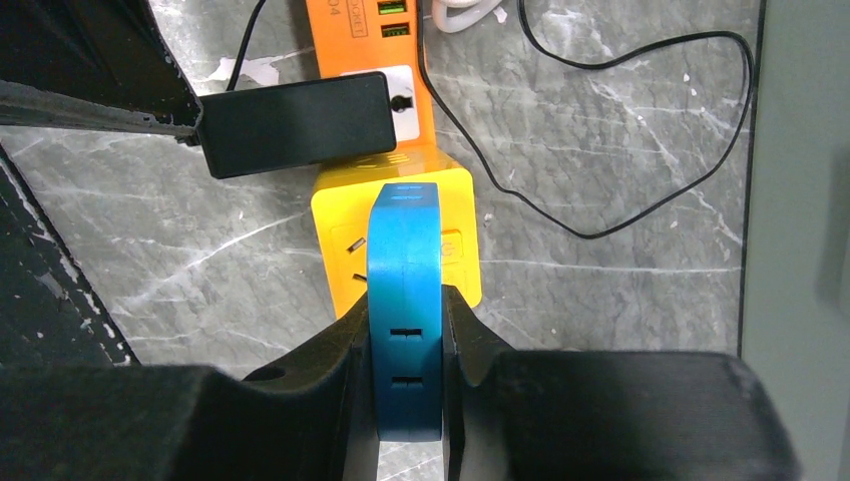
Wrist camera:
If the black adapter were pushed a little toward the left edge of the frame, would it get farther from the centre?
Yes
Suppose the image is mirrored top-to-bottom; is the blue plug then positioned higher in it than the orange power strip?
Yes
Pulling the black adapter to centre it in the picture: is the leading edge its right or left side?
Right
